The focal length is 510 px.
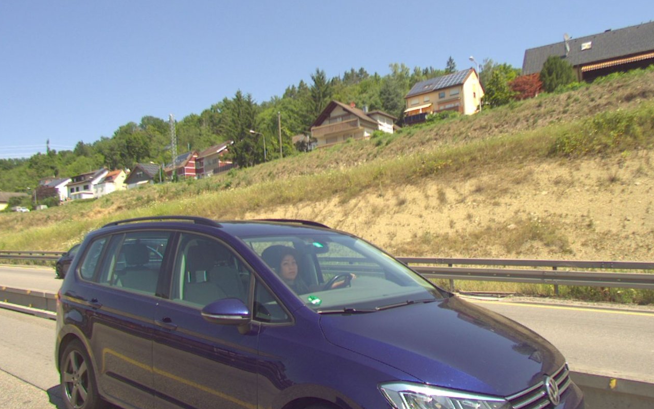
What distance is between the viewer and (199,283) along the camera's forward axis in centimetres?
471

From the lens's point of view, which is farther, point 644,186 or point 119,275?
point 644,186

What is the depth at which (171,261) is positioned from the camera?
11.2ft

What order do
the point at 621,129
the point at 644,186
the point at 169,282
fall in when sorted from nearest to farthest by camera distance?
1. the point at 169,282
2. the point at 644,186
3. the point at 621,129

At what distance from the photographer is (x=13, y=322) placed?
951 centimetres

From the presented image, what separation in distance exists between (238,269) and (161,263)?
5.16 ft

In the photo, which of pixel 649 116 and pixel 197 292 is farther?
pixel 649 116

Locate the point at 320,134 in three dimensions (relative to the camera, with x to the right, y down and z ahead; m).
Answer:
(-1.00, -9.86, 76.04)

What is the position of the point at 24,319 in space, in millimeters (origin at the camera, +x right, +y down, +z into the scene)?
(-5900, 2185, 9848)

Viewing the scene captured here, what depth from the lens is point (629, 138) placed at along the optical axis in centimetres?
1954

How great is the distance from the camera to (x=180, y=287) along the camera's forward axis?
562 cm

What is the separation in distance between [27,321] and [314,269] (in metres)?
7.71

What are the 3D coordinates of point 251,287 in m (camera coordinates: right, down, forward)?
(-0.70, 0.75, 4.72)

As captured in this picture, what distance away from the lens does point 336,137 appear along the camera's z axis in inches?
3007

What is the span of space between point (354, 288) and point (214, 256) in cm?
142

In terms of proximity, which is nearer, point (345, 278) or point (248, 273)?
point (345, 278)

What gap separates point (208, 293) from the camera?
5771mm

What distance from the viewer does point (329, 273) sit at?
4354mm

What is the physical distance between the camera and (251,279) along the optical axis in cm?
474

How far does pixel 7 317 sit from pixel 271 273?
8.31 m

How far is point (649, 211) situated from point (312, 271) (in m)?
15.0

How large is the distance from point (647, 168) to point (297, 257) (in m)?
17.3

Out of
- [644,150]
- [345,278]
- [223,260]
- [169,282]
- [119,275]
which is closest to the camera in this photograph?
[345,278]
